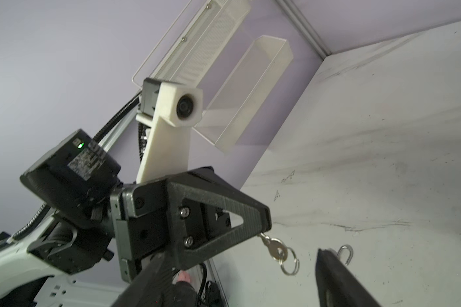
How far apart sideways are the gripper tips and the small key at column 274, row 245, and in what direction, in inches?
Right 1in
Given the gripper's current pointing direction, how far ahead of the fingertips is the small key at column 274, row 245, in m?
0.04m
